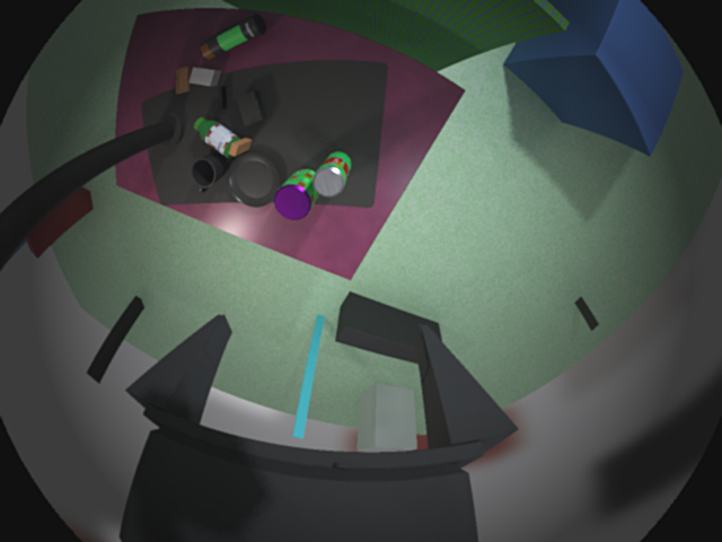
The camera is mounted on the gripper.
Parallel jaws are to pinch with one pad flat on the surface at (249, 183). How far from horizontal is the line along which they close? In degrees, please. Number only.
90

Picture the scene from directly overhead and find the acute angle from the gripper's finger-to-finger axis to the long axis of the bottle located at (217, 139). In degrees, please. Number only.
41

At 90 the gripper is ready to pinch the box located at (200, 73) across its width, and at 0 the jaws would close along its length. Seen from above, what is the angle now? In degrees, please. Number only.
24

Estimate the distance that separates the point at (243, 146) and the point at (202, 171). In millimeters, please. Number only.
142

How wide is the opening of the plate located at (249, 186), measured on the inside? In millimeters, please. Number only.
132

